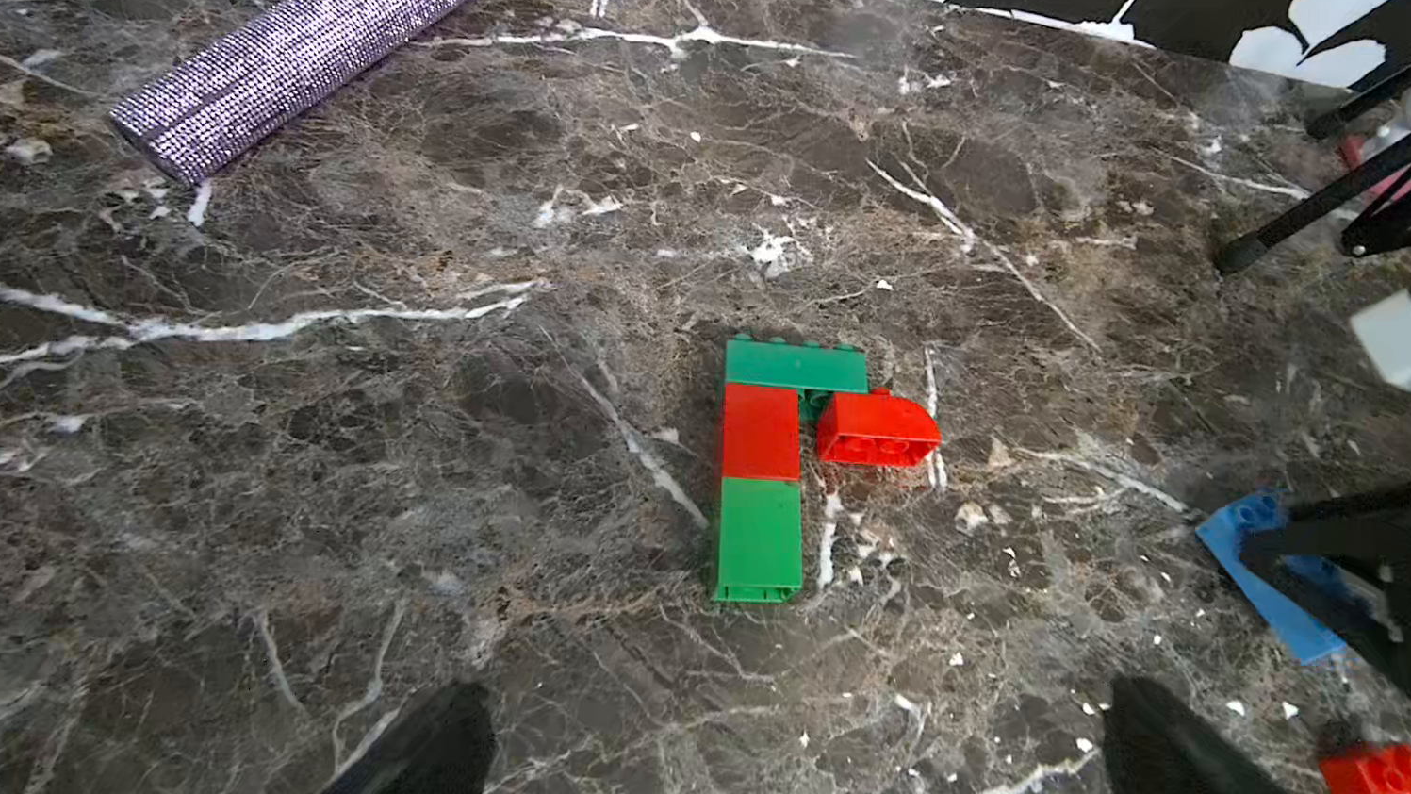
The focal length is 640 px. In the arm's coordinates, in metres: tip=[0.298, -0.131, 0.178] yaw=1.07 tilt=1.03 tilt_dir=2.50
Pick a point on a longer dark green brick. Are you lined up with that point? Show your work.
Longer dark green brick: at (794, 365)
Spot straight below the gripper: (686, 738)
Offset right in the image ≈ 0.033 m
Offset up in the image ≈ 0.131 m
Image right, in the arm's axes = (cos(yaw), sin(yaw)) = (cos(1.07), sin(1.07)) = (0.480, 0.877)
Image up, in the arm's axes = (-sin(yaw), cos(yaw)) = (-0.877, 0.480)
Move = offset right × image right + offset up × image up = 0.033 × (0.480, 0.877) + 0.131 × (-0.877, 0.480) = (-0.099, 0.092) m
Target = tip + move = (0.298, -0.131) + (-0.099, 0.092) = (0.199, -0.039) m
Length of the move = √((-0.099)² + 0.092²) = 0.135 m
Lined up (within 0.02 m)? 0.135 ≥ 0.02, so no
